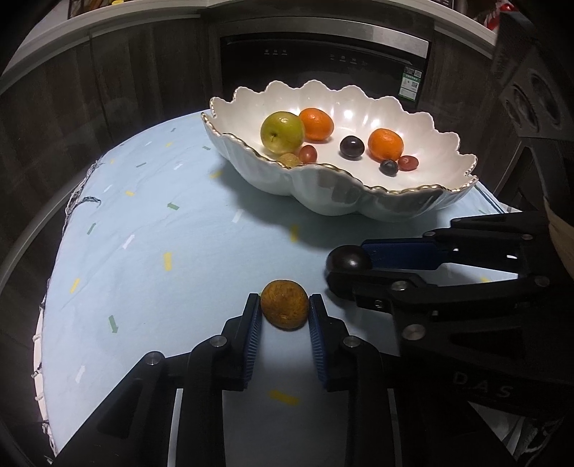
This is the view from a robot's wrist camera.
Query: Reading the picture upward from its lower edge, which comes last, the dark oven near [323, 58] or the brown longan near [284, 304]? Return JSON.
Result: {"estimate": "the dark oven"}
Query: If you read the image row by row starting at the top edge, which of the brown longan near [284, 304] or the dark oven near [323, 58] comes up first? Return JSON.
Result: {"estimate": "the dark oven"}
Query: Suppose someone insists the brown longan near [284, 304] is not farther from the camera than the dark oven near [323, 58]. Are they right or wrong? Return JSON.
Result: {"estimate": "right"}
